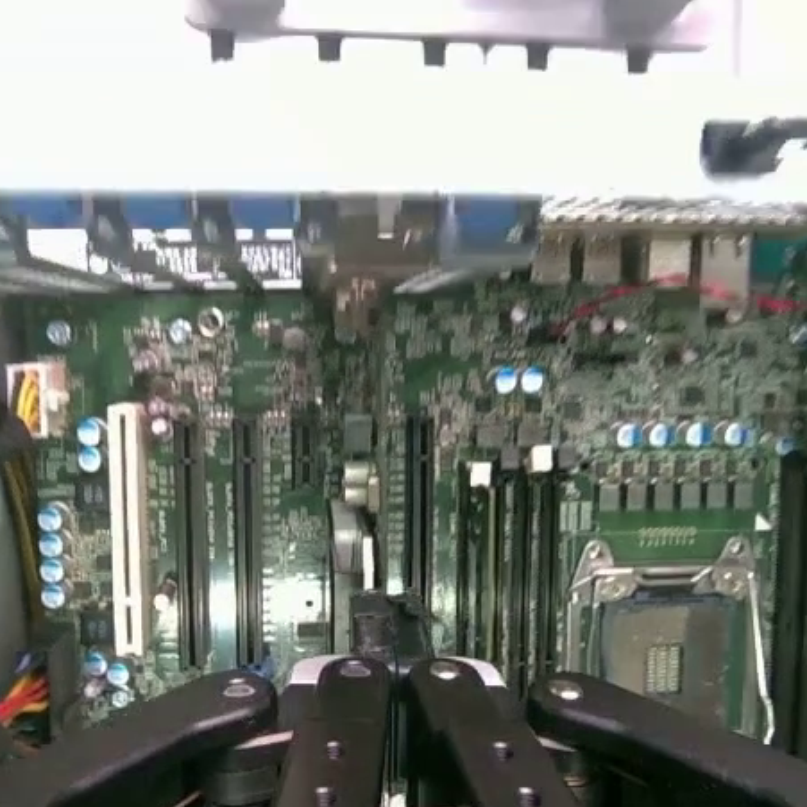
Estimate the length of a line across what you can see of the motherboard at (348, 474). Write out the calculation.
Physical size ≈ 27.5 cm
Opposite edges: (37, 467), (780, 485)
Size in pixels = √((780 - 37)² + (485 - 467)²) = 743 px
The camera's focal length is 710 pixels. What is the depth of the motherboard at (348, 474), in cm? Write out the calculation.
Distance from the camera = focal length · physical size / size in pixels = 710 · 27.5 / 743 = 26.3 cm
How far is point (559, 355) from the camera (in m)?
0.256
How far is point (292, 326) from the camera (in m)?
0.250
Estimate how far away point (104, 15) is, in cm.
25.3
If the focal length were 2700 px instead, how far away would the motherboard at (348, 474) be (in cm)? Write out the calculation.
Distance from the camera = focal length · physical size / size in pixels = 2700 · 27.5 / 743 = 99.9 cm
